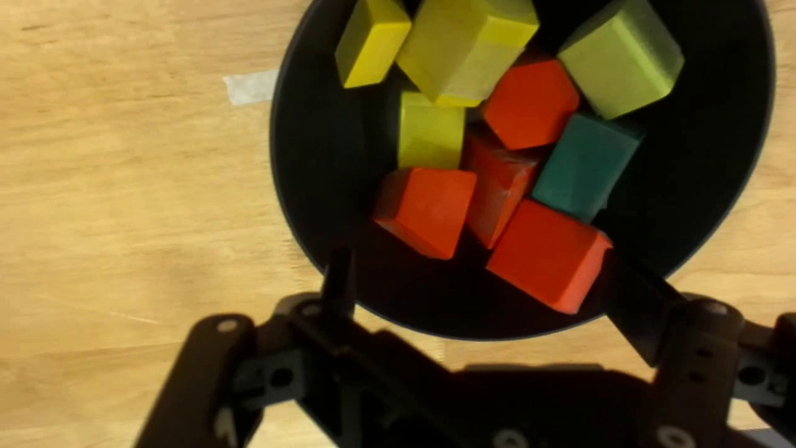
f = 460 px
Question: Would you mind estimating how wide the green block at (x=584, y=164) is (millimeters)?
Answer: That'd be about 28mm.

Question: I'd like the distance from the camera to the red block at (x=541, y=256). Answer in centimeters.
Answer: The red block at (x=541, y=256) sits about 20cm away.

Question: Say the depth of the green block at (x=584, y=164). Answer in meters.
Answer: Around 0.19m.

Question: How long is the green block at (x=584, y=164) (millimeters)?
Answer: I'd guess 41mm.

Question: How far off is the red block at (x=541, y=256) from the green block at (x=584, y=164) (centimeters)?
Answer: Roughly 4cm.

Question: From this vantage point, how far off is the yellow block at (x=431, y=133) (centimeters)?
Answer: The yellow block at (x=431, y=133) sits about 20cm away.

